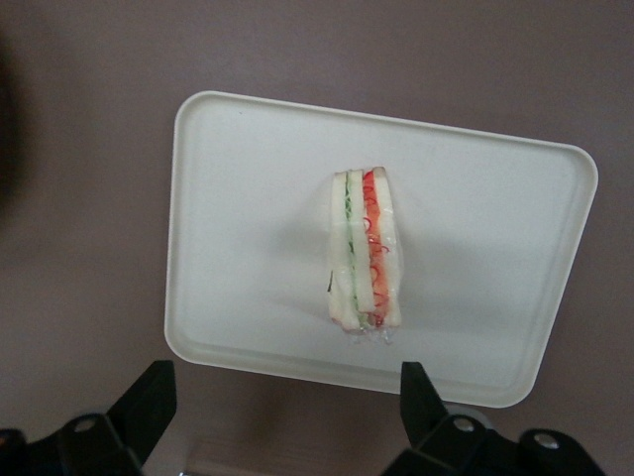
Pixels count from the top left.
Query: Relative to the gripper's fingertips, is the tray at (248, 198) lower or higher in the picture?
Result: higher
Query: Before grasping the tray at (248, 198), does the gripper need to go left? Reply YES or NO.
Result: YES
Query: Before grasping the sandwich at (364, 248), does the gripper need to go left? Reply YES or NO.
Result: NO
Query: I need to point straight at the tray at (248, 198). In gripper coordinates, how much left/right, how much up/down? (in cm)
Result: 5.4 centimetres left / 6.0 centimetres up
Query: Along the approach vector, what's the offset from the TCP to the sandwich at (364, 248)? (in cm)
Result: 14.5 centimetres
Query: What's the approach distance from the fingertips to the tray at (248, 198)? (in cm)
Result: 21.2 centimetres
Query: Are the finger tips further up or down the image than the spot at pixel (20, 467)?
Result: up
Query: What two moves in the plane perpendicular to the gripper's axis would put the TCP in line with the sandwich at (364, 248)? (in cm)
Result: 4.8 centimetres right / 2.5 centimetres up
